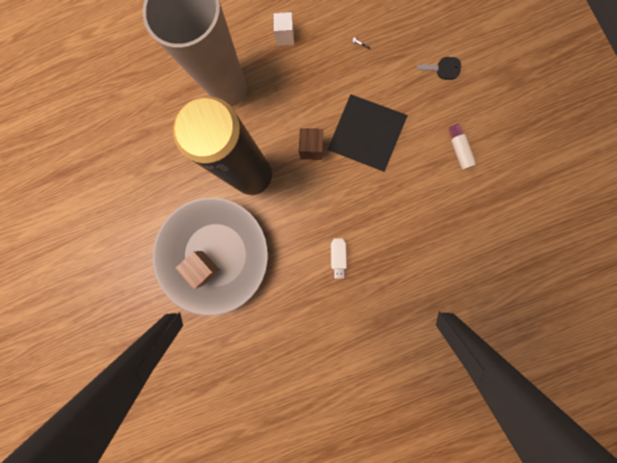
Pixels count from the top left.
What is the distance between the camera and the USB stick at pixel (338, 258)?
Its depth is about 30.2 cm.

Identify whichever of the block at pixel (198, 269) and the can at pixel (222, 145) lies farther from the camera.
The block is further.

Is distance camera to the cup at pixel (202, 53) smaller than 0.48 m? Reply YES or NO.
YES

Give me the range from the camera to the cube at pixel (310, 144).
Around 29.0 cm.

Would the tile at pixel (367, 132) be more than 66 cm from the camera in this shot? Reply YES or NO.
NO

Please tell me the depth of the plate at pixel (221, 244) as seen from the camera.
Maybe 31.4 cm.

